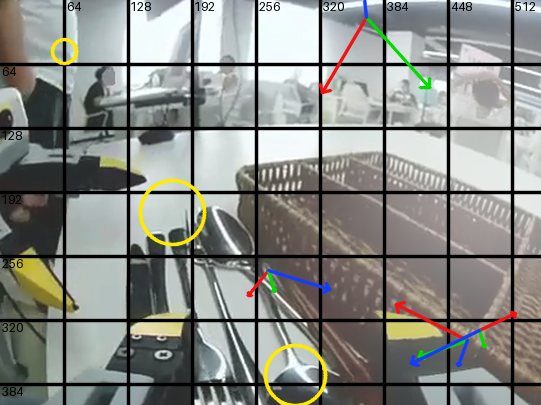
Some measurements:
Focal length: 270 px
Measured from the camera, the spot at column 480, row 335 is 0.09m away.
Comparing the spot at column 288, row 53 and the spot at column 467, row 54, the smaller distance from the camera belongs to the spot at column 467, row 54.
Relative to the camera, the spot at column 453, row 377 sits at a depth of 0.05m.
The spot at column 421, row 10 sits 3.36m from the camera.
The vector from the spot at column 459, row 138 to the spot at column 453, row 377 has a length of 1.99m.
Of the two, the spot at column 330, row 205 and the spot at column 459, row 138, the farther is the spot at column 459, row 138.
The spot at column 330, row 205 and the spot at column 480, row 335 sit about 0.20m from each other.
